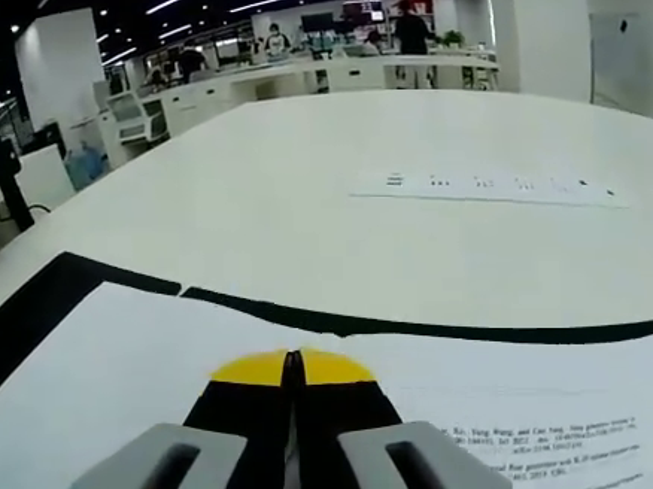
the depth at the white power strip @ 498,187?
The white power strip @ 498,187 sits about 25.1 cm away.
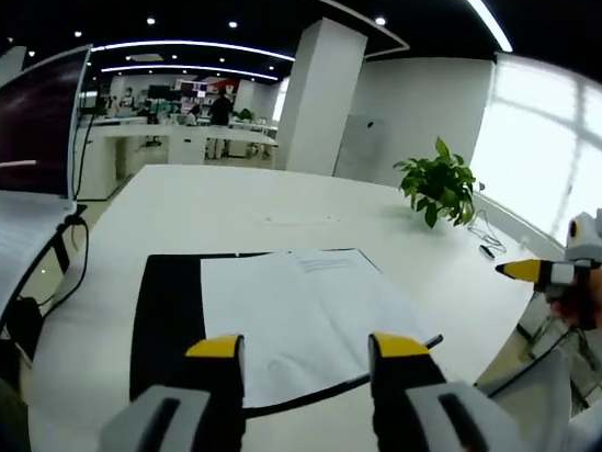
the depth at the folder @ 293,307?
The folder @ 293,307 sits about 35.3 cm away.
